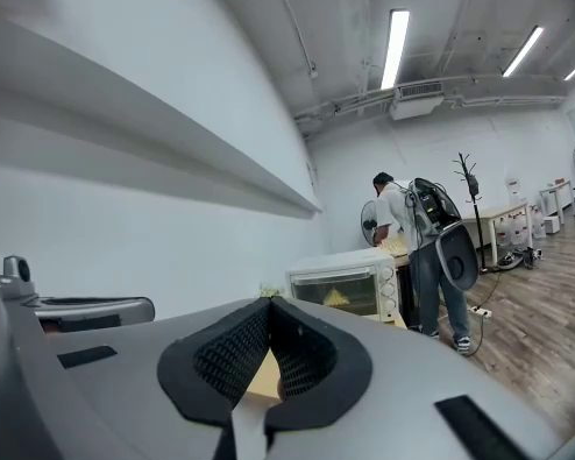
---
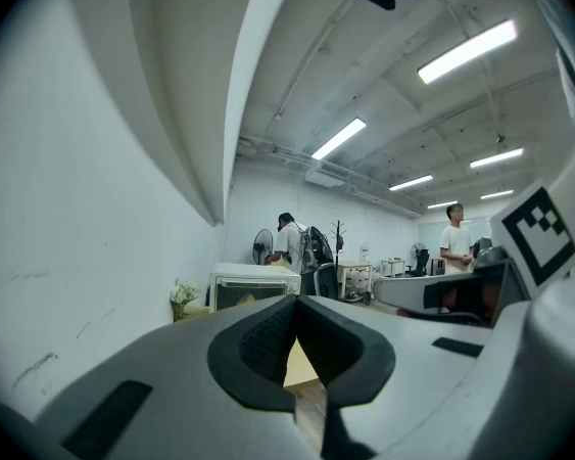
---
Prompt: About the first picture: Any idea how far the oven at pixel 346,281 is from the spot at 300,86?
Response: 255 centimeters.

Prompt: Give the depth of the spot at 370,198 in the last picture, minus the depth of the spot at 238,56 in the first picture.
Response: 363 centimeters.

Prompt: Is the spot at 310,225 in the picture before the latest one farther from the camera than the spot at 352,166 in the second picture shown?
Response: No.

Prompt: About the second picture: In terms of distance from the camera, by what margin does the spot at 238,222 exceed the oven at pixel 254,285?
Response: 263 centimeters.

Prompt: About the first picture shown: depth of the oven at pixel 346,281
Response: 66 centimeters.

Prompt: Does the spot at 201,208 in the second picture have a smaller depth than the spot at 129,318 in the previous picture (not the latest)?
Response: No.

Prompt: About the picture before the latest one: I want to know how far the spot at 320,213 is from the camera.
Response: 327 centimeters.

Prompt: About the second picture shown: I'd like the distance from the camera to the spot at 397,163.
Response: 338 centimeters.

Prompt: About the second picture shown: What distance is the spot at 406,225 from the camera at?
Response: 531 centimeters.

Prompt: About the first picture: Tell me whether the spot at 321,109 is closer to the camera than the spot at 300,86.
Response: No.

